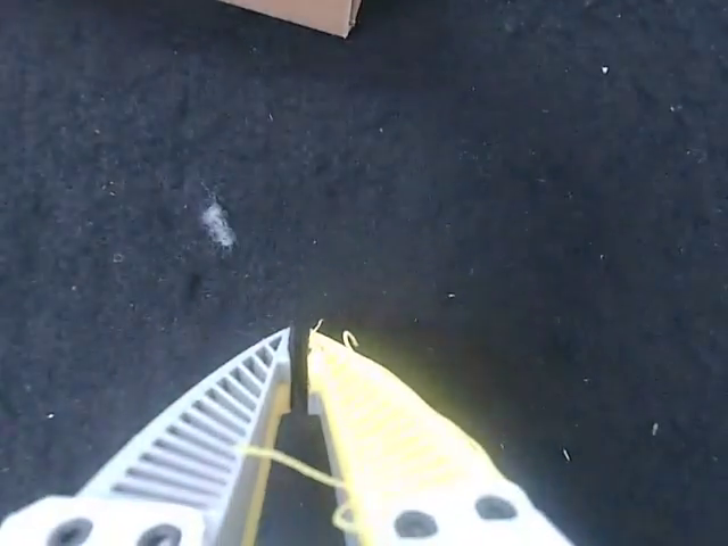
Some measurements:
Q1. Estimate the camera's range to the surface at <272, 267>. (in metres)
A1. Close to 0.154 m.

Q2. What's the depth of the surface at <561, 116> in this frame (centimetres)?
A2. Maybe 17.1 cm.

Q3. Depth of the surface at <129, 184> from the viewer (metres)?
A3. 0.156 m or so.

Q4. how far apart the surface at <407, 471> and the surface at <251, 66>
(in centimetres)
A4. Approximately 13.6 cm.

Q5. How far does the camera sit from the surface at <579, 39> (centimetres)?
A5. Depth: 17.8 cm.

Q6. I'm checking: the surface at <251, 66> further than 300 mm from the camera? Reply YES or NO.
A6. NO

